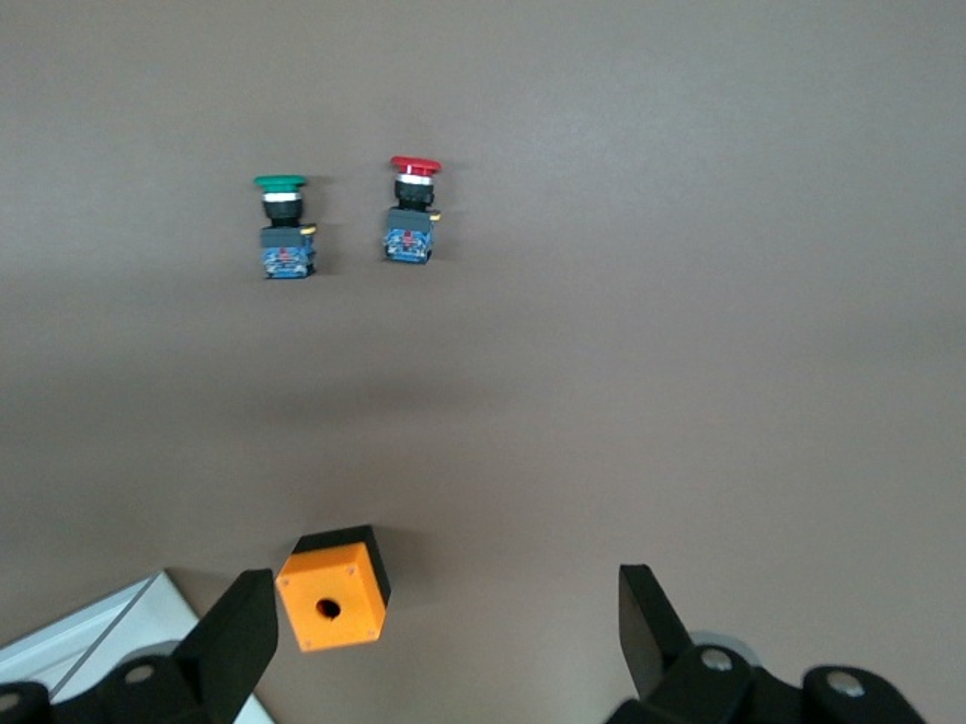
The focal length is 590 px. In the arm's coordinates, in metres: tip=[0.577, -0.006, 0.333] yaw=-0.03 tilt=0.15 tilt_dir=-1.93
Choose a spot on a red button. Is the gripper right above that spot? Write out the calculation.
Red button: at (412, 211)
Spot straight below the gripper: (489, 332)
Gap right in the picture ≈ -0.056 m
Gap up in the picture ≈ 0.099 m
Picture right, in the arm's axes = (cos(yaw), sin(yaw)) = (cos(-0.03), sin(-0.03)) = (1.000, -0.030)
Picture up, in the arm's axes = (-sin(yaw), cos(yaw)) = (0.030, 1.000)
Move = gap right × picture right + gap up × picture up = -0.056 × (1.000, -0.030) + 0.099 × (0.030, 1.000) = (-0.053, 0.101) m
Target = tip + move = (0.577, -0.006) + (-0.053, 0.101) = (0.524, 0.095) m
Distance to move = √((-0.053)² + 0.101²) = 0.114 m
Lined up (within 0.02 m)? 0.114 ≥ 0.02, so no
